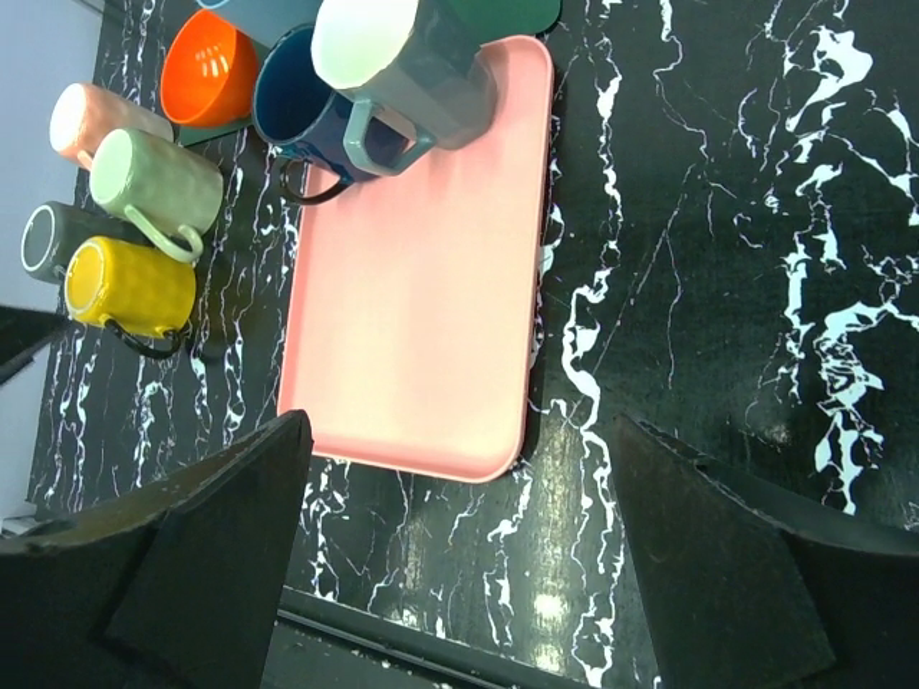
### Would the gripper's fingertips pass the pink tray @ [407, 350] on a forward move of 10cm?
No

### Does the dark grey mug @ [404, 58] need to move down or up in the image so that it reaches the pink tray @ [407, 350]?
Down

### gripper close to the pink tray @ [407, 350]: should it move right or left to back off?
Right

### Would the fingertips move past the dark grey mug with the gripper advancing 30cm?
Yes

### With the gripper not moving, is it right or left that the dark grey mug must go in the image to align with it?
Right

